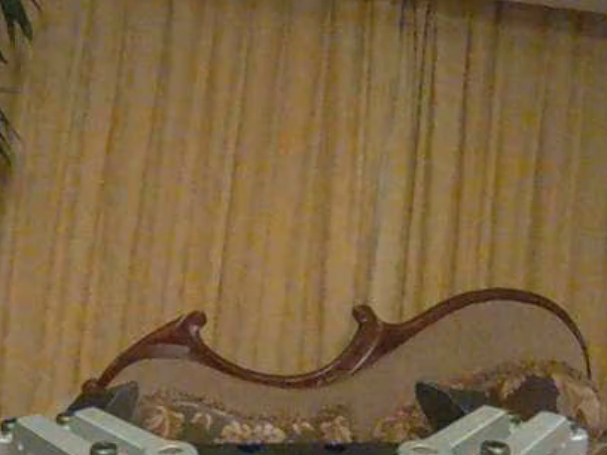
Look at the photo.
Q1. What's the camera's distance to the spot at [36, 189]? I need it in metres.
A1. 2.33 metres

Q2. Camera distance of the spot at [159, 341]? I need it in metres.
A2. 1.85 metres

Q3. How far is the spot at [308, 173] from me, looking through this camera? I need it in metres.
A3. 2.51 metres

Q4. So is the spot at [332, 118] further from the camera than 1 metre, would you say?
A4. Yep

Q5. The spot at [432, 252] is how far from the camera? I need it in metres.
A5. 2.56 metres

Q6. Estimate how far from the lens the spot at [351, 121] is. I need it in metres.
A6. 2.55 metres

